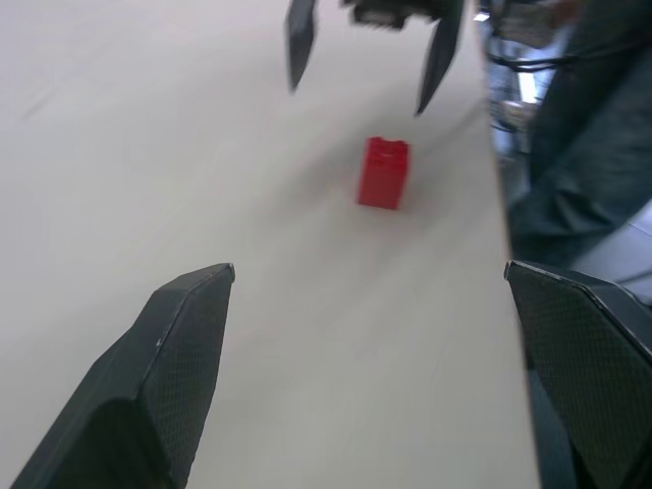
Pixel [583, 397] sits 0.072 meters from the camera.
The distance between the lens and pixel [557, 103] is 0.801 meters.
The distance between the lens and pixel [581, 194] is 0.697 meters.
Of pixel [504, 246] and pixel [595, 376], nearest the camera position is pixel [595, 376].
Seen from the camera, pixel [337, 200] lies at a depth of 0.270 meters.
